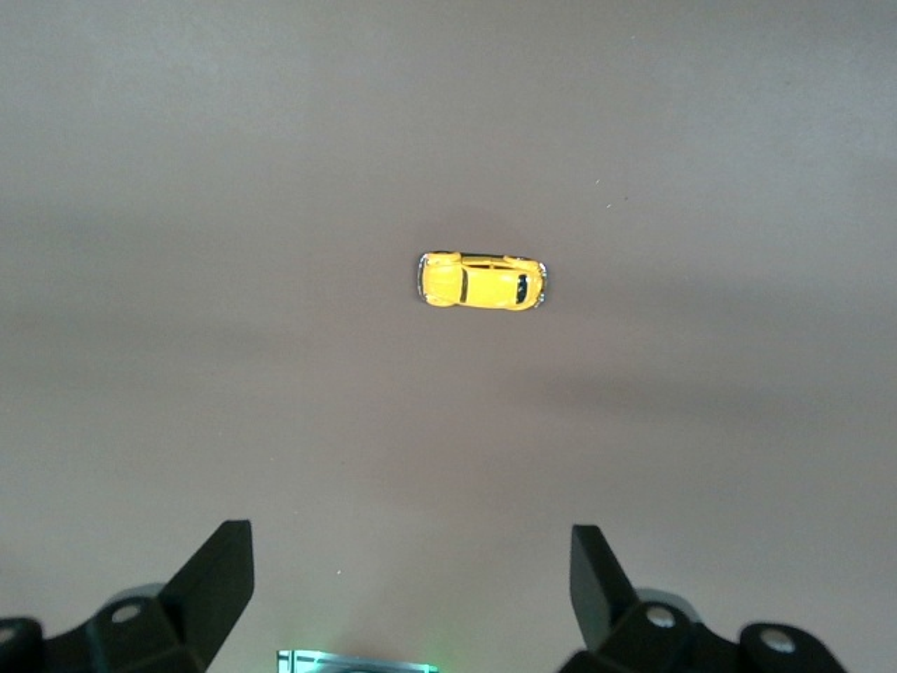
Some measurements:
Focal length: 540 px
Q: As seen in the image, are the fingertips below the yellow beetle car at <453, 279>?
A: yes
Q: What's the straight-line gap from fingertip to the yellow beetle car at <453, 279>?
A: 316 millimeters
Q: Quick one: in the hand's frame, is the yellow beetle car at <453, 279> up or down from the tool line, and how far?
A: up by 75 millimeters
